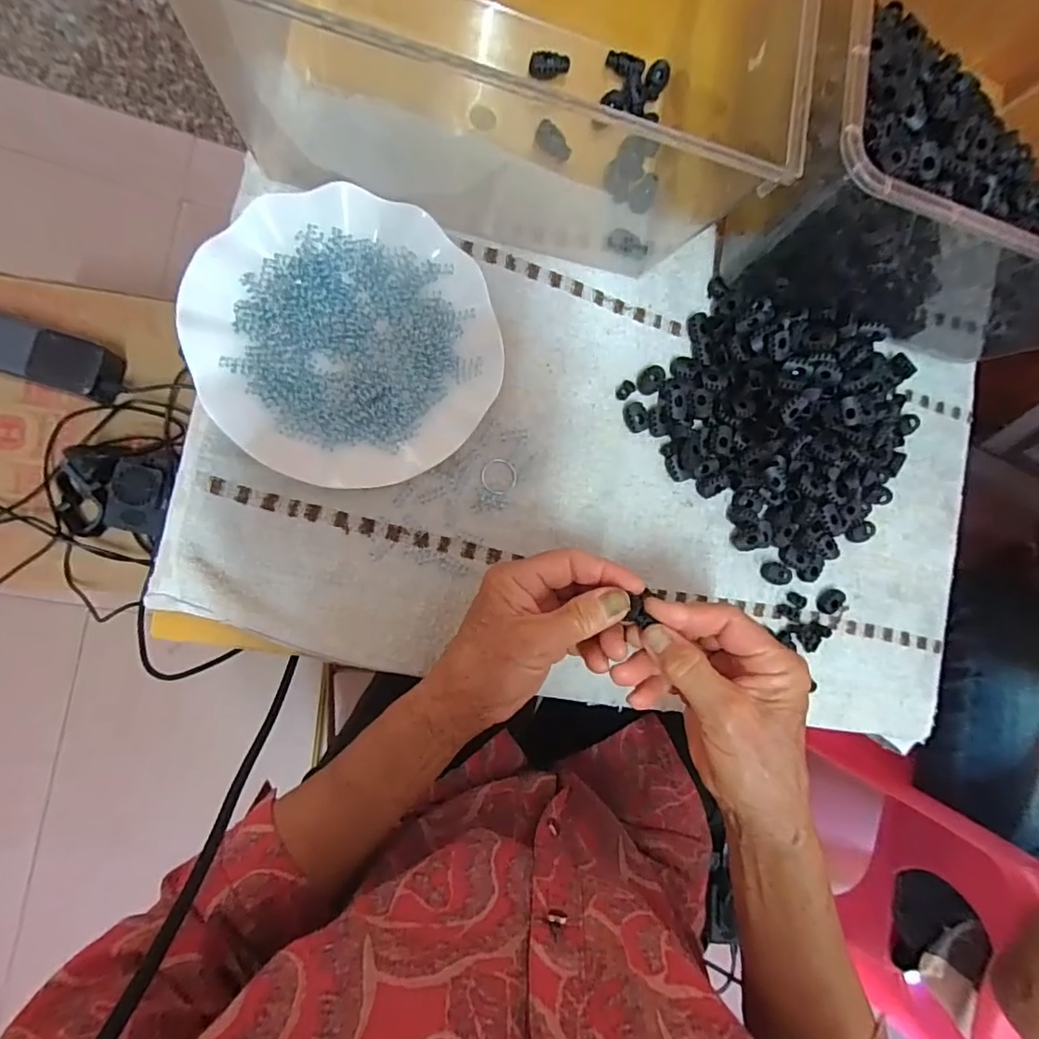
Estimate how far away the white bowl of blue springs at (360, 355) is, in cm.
34.8
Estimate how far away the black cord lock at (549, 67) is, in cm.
39.1
